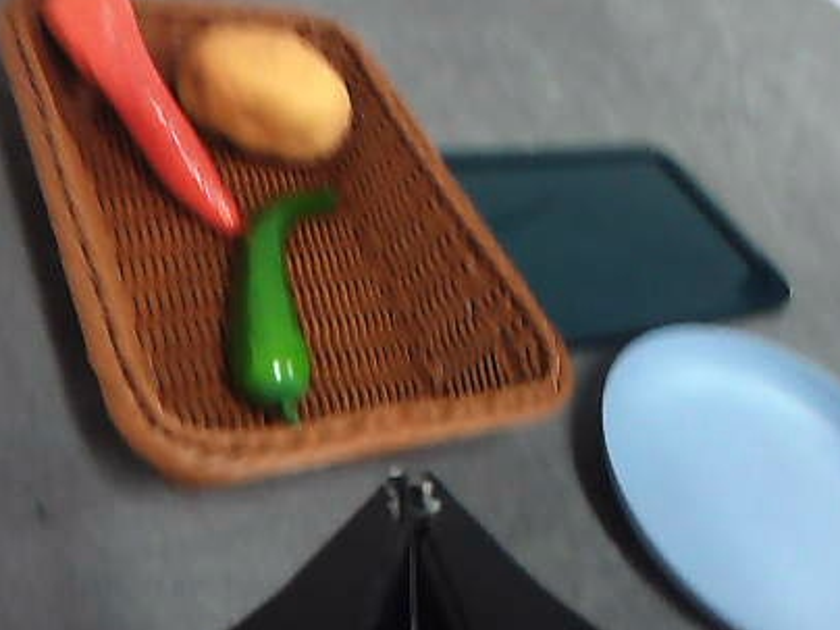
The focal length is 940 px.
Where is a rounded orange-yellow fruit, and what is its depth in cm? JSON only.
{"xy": [267, 92], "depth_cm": 46.4}
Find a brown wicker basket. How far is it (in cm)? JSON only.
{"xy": [109, 317], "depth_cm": 33.8}
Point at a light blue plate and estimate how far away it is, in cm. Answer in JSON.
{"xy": [772, 489], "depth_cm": 48.7}
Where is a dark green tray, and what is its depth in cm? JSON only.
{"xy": [606, 231], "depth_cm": 58.9}
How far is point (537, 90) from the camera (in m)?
0.687
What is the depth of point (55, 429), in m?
0.367
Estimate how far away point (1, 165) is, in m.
0.449
